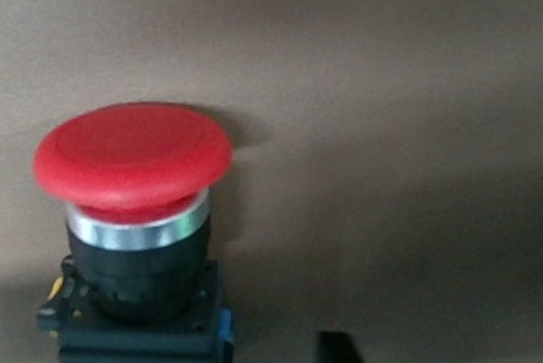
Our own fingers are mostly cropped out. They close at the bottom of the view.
tool tip to the red button - 2.6 in
